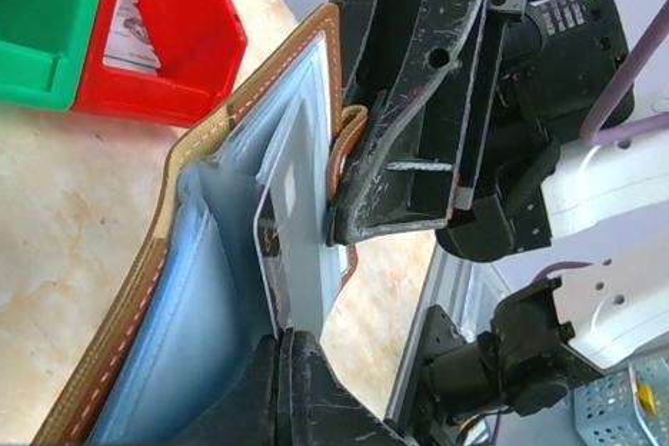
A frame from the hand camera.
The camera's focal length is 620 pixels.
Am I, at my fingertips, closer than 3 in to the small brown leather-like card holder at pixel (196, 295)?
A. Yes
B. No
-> A.
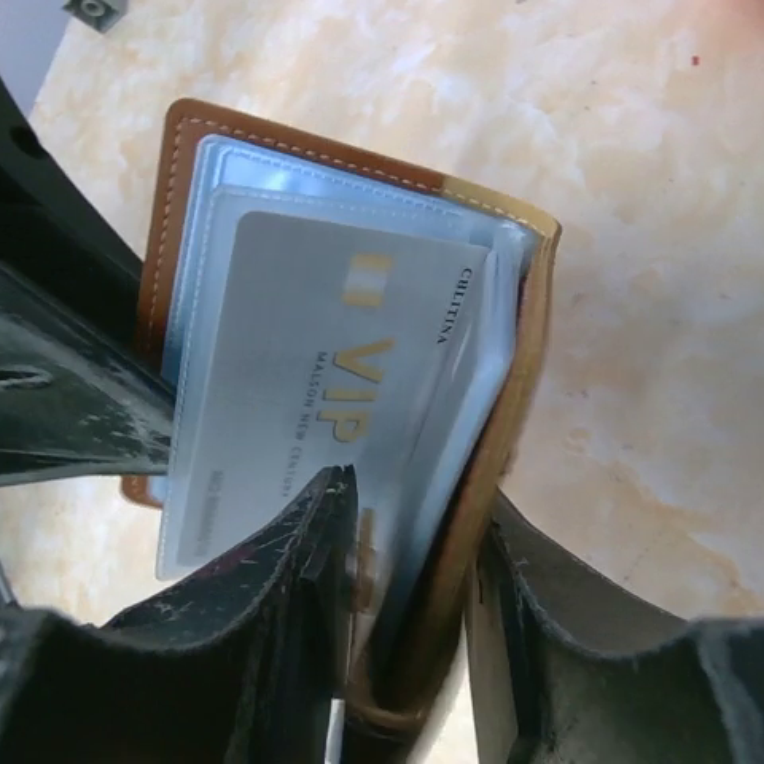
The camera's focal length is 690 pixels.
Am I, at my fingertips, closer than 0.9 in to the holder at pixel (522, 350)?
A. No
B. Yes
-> A.
